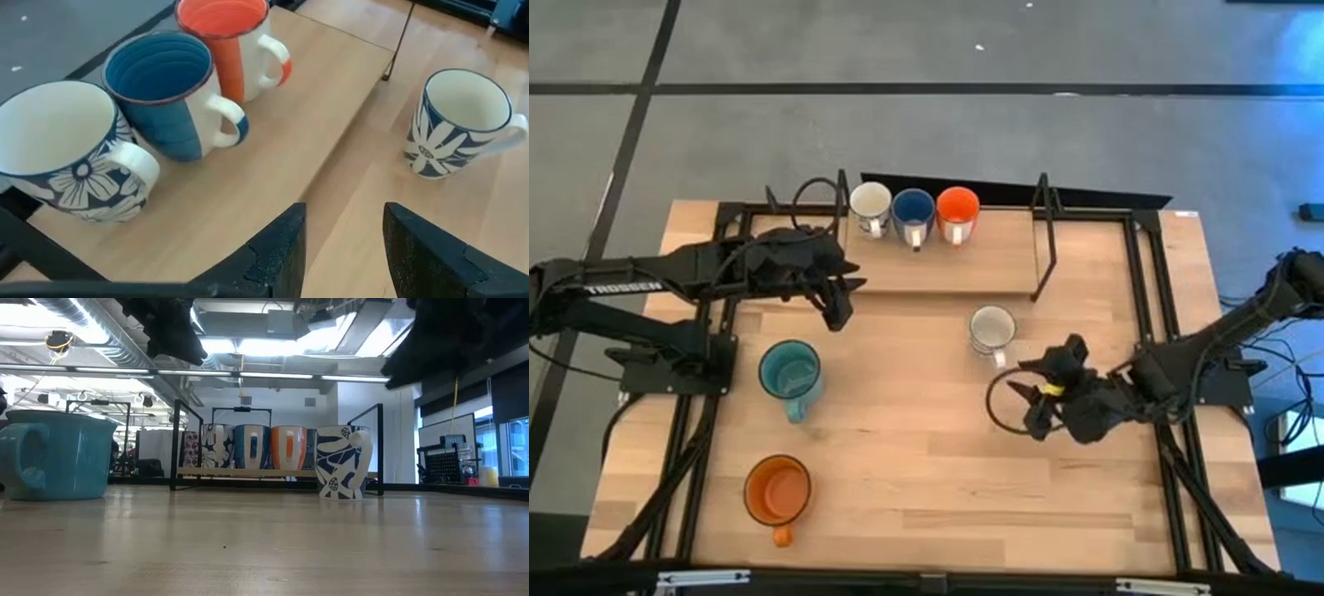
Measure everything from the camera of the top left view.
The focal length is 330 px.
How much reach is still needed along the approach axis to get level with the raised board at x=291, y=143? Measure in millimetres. 246
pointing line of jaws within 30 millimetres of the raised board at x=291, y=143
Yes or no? no
